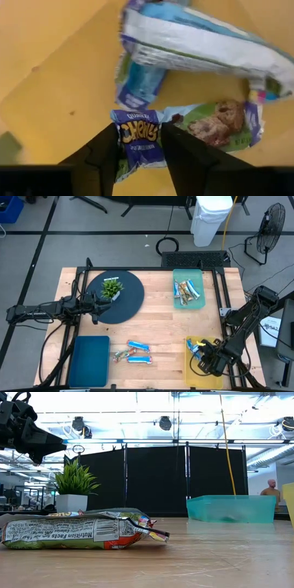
Question: how far to the blue-wrapped granola bar located at <140, 138> from the fingertips
[centimetres]
Answer: 1.2 cm.

